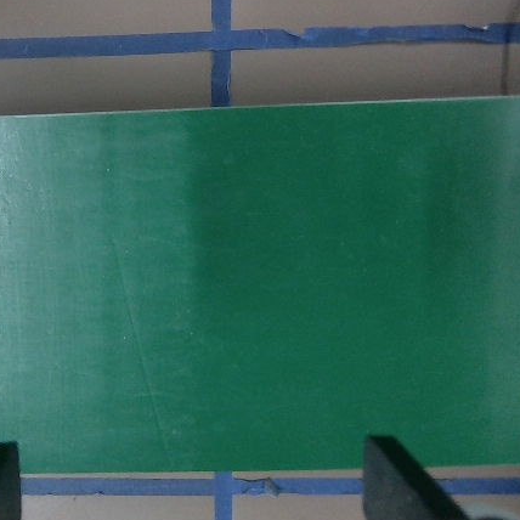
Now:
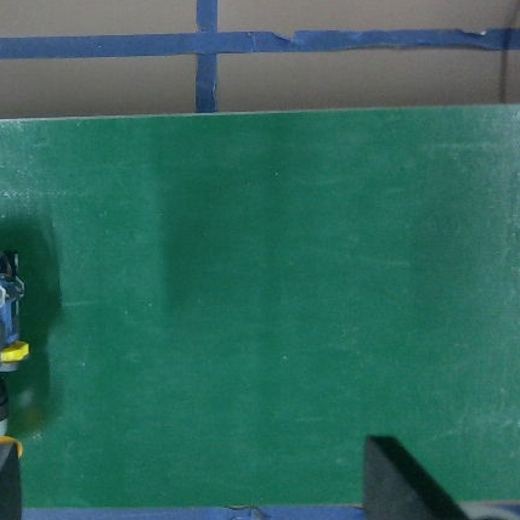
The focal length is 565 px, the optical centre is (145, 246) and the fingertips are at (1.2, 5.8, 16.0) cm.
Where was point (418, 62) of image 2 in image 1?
[423, 56]
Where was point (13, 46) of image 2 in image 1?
[40, 46]
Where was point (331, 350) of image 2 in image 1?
[341, 333]
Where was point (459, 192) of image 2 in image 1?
[464, 181]
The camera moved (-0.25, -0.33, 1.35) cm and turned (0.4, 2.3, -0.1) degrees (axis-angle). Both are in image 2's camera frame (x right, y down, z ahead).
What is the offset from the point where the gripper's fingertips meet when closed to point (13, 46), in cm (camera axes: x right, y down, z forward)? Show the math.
Match in image 1: (40, 46)
Lens distortion: small
Corrected for the turn = (40, 46) rotated by (-0.4, -2.3, 0.1) degrees = (17, 49)
Parallax in x = 17 - 13 = 4 px, too small to triangulate
Estimated depth ≈ 27.0 cm
Right of the camera = (x - centre x) · depth / focal length = (13 - 145) · 27.0 / 565 = -6.3 cm
Down from the camera = (y - centre y) · depth / focal length = (46 - 246) · 27.0 / 565 = -9.6 cm
From the fingertips = (right, down, depth) - fingertips = (-6.3, -9.6, 27.0) - (1.2, 5.8, 16.0) = (-7.5, -15.4, 11.0) cm
Between the fingers? no
